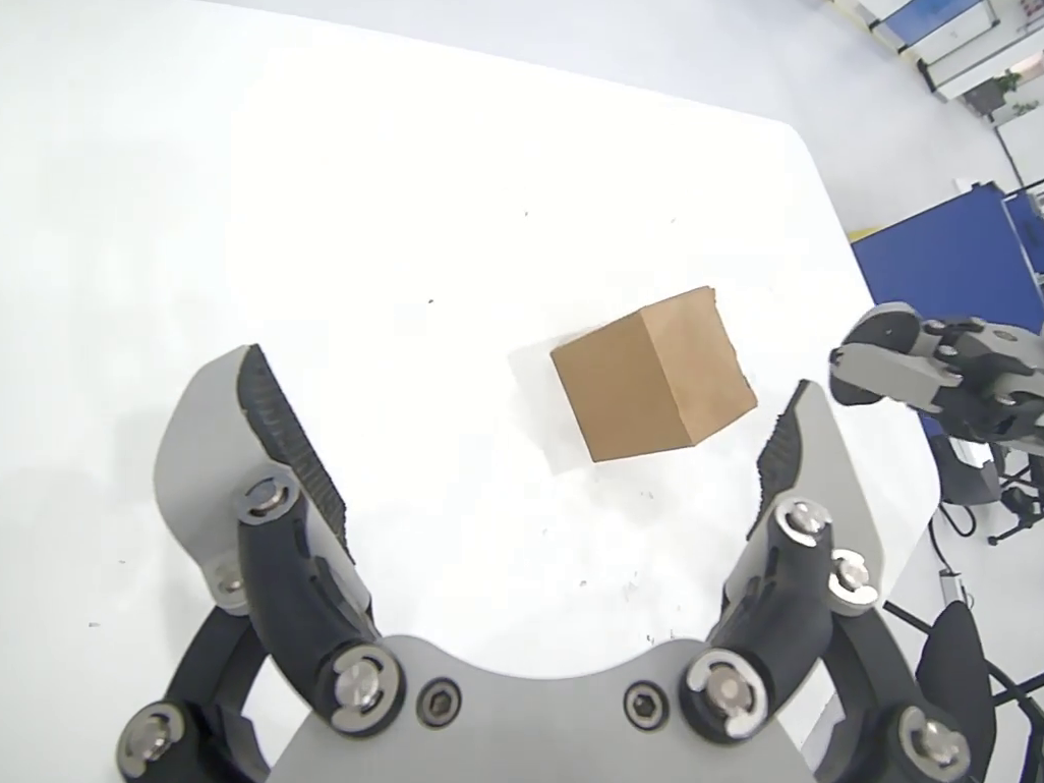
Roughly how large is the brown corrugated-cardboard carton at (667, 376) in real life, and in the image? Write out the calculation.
True size ~ 10.7 cm
Opposite edges: (575, 413), (733, 350)
Size in pixels = sqrt((733 - 575)**2 + (413 - 350)**2) = 170 px
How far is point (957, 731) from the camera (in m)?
0.061
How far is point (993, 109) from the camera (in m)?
5.113
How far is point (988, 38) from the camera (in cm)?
444.3
